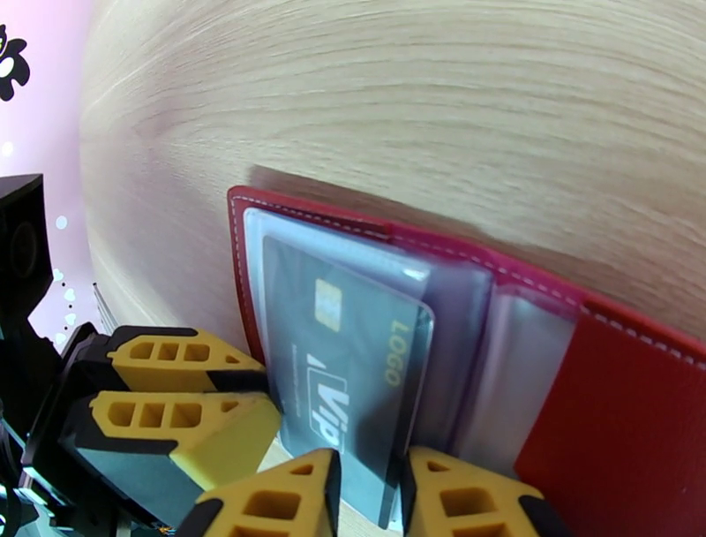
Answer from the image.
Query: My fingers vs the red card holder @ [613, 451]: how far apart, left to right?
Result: Taken left-right from the claw, the red card holder @ [613, 451] is located 1.9 in to the right.
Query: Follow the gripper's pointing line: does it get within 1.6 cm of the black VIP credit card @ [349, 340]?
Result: nope
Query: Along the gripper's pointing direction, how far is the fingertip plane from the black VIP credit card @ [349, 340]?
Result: The forward distance from the fingertips along the gripper's pointing direction to the black VIP credit card @ [349, 340] is 0.4 in.
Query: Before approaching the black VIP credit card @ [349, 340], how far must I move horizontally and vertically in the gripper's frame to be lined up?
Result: To line the gripper up with the black VIP credit card @ [349, 340] in its own frame, it should move 0.3 in to the left and 1.3 in up.
